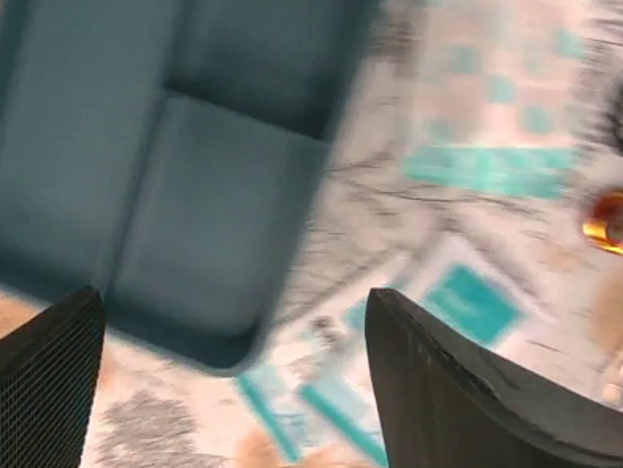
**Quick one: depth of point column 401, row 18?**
11.3 inches.

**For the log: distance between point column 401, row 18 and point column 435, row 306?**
4.8 inches.

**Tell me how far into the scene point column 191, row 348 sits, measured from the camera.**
12.4 inches.

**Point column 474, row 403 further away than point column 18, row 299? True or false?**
False.

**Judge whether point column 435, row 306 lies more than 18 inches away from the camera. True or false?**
False.

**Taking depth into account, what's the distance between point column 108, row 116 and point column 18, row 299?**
3.8 inches.

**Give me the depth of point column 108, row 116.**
12.0 inches.

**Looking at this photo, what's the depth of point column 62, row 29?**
11.8 inches.

